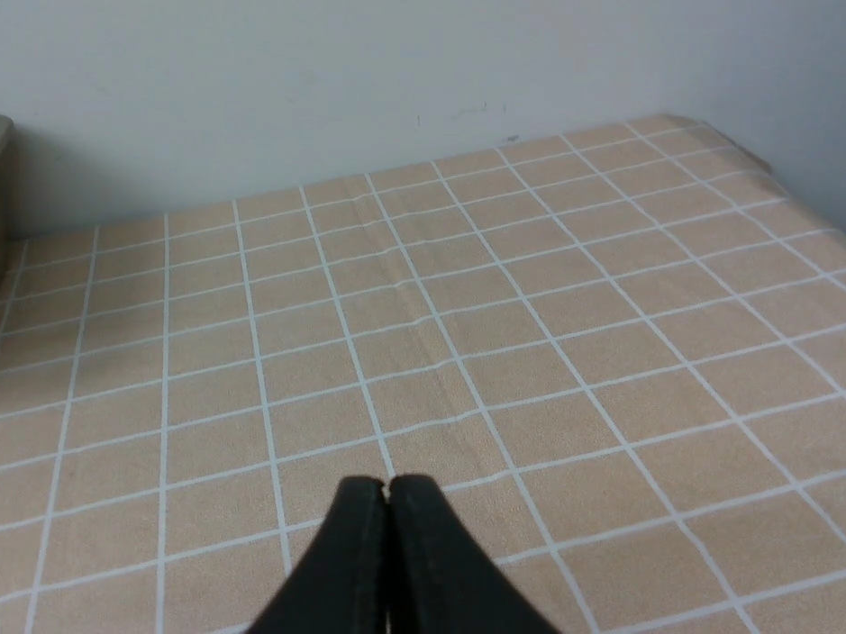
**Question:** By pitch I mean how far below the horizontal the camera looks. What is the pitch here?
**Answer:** 34 degrees

